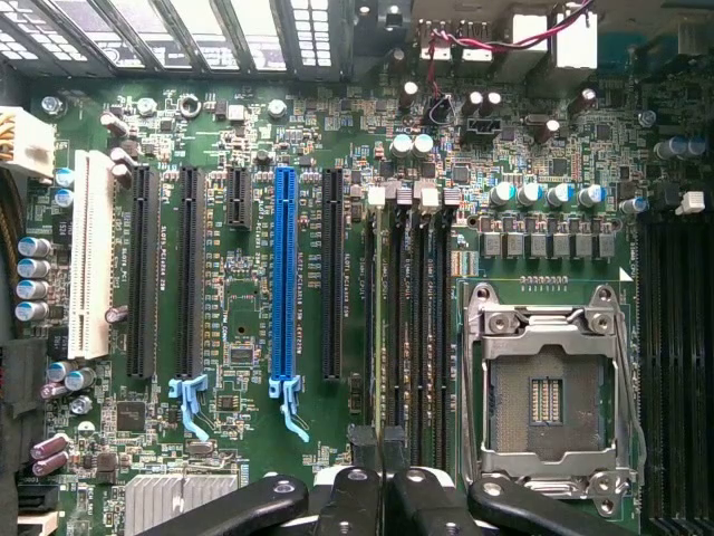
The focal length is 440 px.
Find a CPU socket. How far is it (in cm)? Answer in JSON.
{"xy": [547, 391], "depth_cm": 19.6}
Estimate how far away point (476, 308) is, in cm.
19.7
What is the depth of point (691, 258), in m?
0.199
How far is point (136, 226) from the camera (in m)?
0.188
